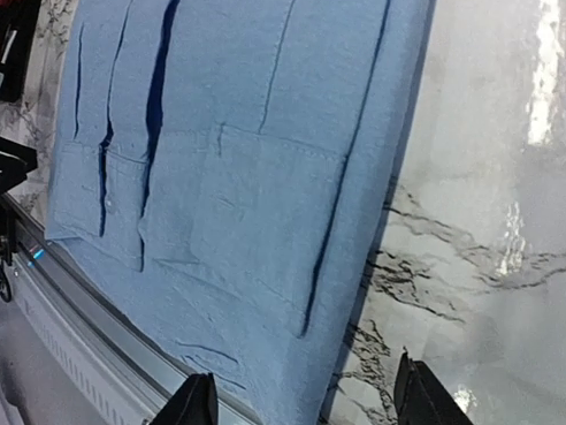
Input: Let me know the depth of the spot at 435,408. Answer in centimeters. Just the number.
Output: 7.3
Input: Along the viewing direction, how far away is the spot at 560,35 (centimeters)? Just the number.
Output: 8.1
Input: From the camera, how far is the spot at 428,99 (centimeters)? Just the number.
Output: 10.8
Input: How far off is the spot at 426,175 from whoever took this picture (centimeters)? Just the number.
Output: 11.0
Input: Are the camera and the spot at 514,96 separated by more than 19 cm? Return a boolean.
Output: False
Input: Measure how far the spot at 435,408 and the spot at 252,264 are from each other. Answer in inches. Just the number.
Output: 3.1
